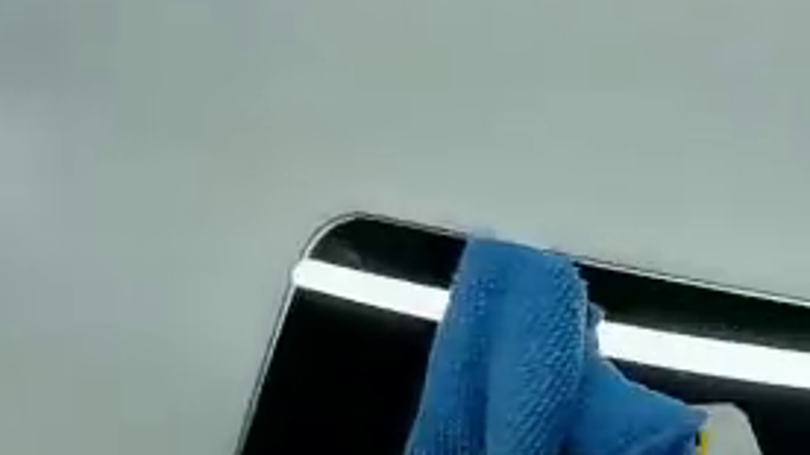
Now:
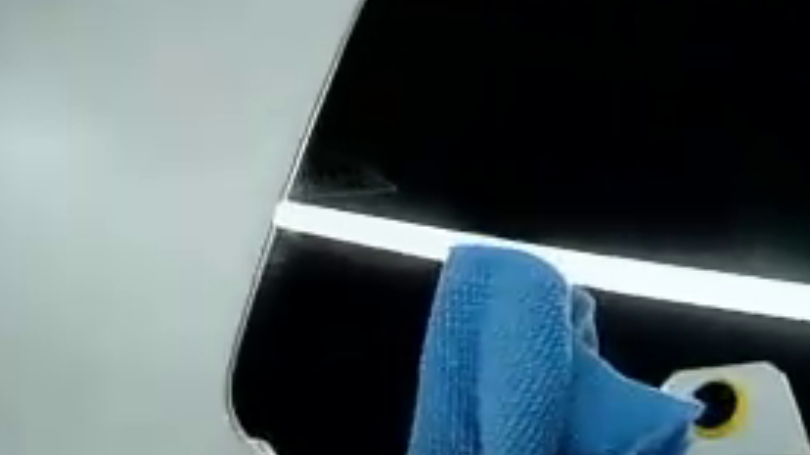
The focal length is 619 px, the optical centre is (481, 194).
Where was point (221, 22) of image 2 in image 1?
[162, 209]
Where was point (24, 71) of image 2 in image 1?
out of view
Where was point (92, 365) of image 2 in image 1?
out of view
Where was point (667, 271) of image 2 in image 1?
out of view
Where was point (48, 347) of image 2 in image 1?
out of view
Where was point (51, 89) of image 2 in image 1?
out of view
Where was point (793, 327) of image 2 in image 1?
out of view
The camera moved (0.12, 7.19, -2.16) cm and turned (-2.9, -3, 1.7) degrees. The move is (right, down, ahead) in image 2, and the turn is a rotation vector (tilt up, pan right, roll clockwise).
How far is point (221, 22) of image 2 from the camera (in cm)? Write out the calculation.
Same point in image 1: (162, 209)
Lens distortion: too large to triangulate
Depth ≈ 24.1 cm
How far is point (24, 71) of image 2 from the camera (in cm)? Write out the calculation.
Same point in image 1: out of view, so can't triangulate
Depth ≈ 31.6 cm
